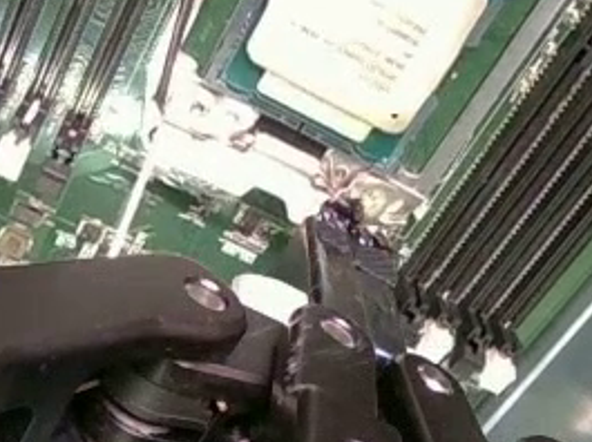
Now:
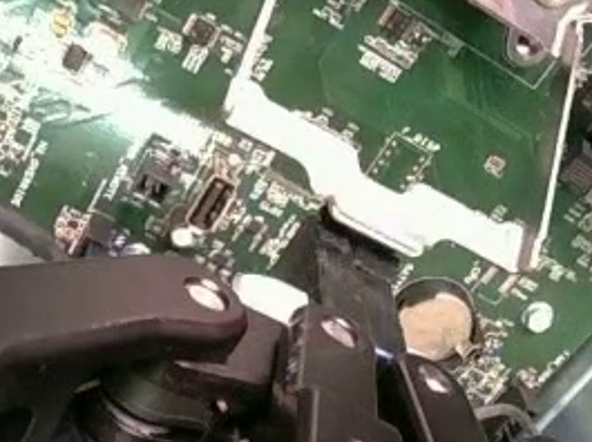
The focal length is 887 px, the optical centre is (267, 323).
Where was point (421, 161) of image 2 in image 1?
hidden
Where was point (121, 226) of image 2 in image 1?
hidden
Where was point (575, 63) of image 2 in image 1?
[397, 244]
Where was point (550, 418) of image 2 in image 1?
out of view
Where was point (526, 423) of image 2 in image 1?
out of view
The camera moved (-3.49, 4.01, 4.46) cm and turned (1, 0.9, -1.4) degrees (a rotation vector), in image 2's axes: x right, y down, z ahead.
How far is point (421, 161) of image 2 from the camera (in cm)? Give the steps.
Match in image 1: hidden, so can't triangulate
Depth by eye ≈ 20.1 cm
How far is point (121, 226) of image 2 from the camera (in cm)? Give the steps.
Match in image 1: hidden, so can't triangulate
Depth by eye ≈ 20.8 cm
